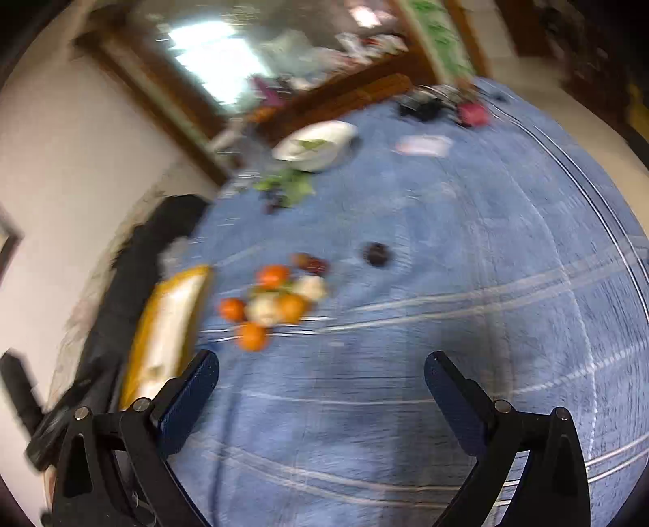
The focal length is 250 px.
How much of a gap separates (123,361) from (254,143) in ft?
3.69

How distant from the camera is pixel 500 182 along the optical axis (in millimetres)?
216

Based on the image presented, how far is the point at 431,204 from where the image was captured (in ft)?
0.86

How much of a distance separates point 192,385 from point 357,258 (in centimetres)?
22.8

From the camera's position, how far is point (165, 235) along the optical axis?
3.963ft

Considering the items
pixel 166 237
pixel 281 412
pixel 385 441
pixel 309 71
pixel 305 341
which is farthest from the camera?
pixel 166 237

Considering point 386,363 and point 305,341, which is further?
point 305,341

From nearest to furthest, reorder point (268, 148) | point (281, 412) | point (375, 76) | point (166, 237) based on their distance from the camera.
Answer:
point (281, 412) < point (268, 148) < point (375, 76) < point (166, 237)

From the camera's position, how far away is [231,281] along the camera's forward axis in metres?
0.41

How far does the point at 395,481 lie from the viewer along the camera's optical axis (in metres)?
0.13

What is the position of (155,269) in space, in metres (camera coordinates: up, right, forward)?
(0.055, -0.882, 1.120)

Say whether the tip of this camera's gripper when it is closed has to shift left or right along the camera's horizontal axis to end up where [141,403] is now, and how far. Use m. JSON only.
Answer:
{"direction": "left", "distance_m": 0.063}

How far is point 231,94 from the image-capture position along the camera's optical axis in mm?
1146

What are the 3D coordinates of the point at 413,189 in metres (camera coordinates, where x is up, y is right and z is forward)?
(0.116, 0.120, 0.291)

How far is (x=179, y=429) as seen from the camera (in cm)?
6.6

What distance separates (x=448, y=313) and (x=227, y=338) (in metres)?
0.28

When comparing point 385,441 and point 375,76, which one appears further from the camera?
point 375,76

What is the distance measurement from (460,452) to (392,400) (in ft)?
0.23

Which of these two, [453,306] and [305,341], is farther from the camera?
[305,341]

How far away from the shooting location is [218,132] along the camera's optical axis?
1.24 meters

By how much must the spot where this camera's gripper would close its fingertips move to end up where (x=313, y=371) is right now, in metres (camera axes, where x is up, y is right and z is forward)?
(-0.052, -0.008, 0.097)

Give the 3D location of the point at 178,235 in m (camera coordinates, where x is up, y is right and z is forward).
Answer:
(0.254, -0.824, 1.258)

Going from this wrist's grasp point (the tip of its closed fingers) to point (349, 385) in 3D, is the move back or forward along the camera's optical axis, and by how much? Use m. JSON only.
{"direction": "forward", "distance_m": 0.070}

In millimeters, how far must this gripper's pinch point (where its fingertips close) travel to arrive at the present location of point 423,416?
99

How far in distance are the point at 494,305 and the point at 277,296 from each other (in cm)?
22.2

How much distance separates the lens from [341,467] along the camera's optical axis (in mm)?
156

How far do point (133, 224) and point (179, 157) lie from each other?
2.171ft
